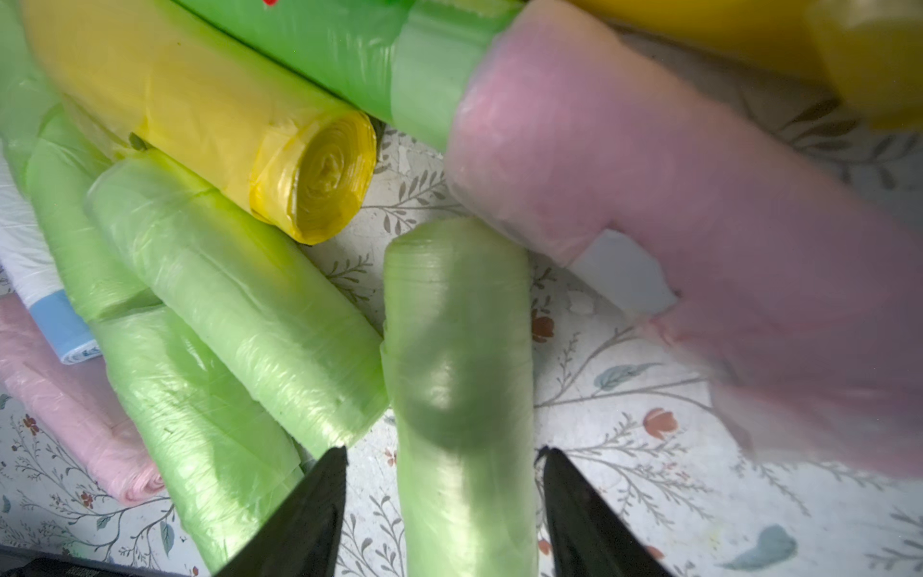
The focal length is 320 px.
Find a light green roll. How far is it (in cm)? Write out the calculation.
Location: (222, 265)
Opposite edges: (122, 161), (372, 424)
Span in the image = √((372 - 122)² + (424 - 161)²) = 363 px
Real span ≈ 12.9 cm
Distance = focal length · real span / span in the image = 320 · 12.9 / 363 = 11.4 cm
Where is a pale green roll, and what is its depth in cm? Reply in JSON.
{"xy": [226, 455], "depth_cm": 14.7}
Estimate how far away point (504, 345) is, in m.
0.100
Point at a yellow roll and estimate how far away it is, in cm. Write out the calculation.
Location: (168, 82)
Opposite edges: (165, 152), (224, 35)
Span in the image = √((224 - 165)² + (152 - 35)²) = 131 px
Real span ≈ 4.3 cm
Distance = focal length · real span / span in the image = 320 · 4.3 / 131 = 10.5 cm
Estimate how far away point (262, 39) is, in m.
0.107
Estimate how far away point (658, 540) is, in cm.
13.5
